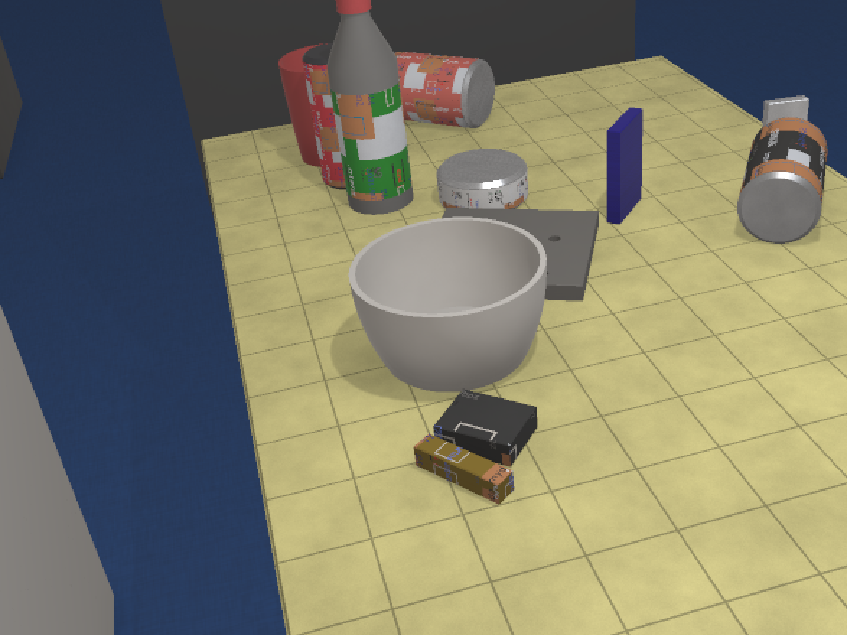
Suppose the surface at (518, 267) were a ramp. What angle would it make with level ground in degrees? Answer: About 81 degrees
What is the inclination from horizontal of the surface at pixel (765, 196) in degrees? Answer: About 90 degrees
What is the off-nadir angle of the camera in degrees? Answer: About 58 degrees
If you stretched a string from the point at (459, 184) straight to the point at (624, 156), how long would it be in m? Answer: About 0.150 metres
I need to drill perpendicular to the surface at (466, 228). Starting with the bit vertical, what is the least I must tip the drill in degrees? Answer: About 87 degrees
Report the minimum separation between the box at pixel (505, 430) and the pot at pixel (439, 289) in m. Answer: About 0.013 metres
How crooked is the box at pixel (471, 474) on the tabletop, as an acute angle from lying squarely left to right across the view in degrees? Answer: About 40 degrees
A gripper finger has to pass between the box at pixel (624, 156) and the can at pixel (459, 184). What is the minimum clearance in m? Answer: About 0.085 metres
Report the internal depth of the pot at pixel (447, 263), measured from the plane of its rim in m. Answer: About 0.069 metres
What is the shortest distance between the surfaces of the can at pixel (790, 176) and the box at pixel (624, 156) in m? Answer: About 0.091 metres
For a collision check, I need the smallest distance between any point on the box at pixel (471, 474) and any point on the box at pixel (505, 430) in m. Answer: About 0.006 metres
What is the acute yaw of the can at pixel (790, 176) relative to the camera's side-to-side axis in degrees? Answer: About 69 degrees
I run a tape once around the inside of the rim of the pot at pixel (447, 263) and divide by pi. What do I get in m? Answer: About 0.131 metres
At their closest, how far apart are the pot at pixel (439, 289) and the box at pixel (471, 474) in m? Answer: About 0.056 metres
